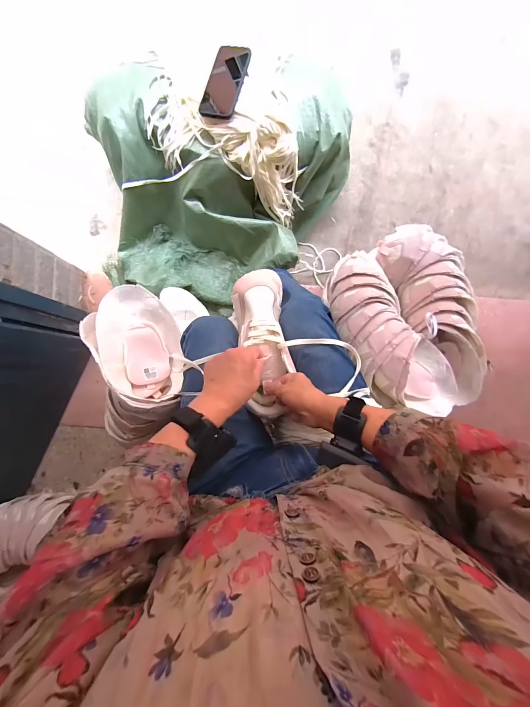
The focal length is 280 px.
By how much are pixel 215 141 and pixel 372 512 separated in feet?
2.63

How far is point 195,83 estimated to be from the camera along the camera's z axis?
2.162ft

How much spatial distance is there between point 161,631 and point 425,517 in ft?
0.84

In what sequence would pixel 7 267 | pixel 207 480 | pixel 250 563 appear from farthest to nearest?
1. pixel 7 267
2. pixel 207 480
3. pixel 250 563

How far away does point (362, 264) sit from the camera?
27.38 inches

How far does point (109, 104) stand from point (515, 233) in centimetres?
134.9

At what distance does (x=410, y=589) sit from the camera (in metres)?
0.17

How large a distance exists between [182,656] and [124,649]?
0.04 meters

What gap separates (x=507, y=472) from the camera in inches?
9.89

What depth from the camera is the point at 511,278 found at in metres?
1.03

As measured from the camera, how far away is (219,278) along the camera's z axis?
2.960 ft

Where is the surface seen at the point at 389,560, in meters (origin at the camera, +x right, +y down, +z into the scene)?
(0.084, 0.140, 0.191)

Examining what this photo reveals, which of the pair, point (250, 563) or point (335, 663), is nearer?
point (335, 663)

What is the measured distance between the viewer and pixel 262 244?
821mm

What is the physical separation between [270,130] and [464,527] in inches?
31.09

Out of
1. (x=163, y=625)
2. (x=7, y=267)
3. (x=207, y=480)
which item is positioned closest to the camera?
(x=163, y=625)

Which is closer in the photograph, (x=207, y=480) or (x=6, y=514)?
(x=207, y=480)

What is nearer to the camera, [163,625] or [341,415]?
[163,625]

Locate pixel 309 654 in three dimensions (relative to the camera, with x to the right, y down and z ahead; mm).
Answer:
(24, 162, 153)

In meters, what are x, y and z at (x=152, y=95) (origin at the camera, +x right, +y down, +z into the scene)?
(-0.269, -0.617, 0.679)

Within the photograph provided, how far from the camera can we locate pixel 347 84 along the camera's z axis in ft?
3.49

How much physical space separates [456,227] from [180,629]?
1.25 metres

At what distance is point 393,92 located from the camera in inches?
42.03
